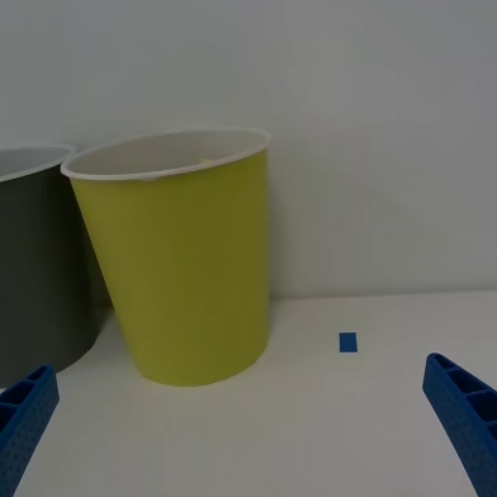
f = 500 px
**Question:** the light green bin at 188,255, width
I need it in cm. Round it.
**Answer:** 17

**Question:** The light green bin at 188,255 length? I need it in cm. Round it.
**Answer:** 28

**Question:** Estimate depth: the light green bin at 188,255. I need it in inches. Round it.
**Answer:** 17

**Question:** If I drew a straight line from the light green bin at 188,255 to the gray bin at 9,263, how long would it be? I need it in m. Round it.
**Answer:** 0.18

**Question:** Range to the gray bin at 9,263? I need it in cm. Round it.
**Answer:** 47

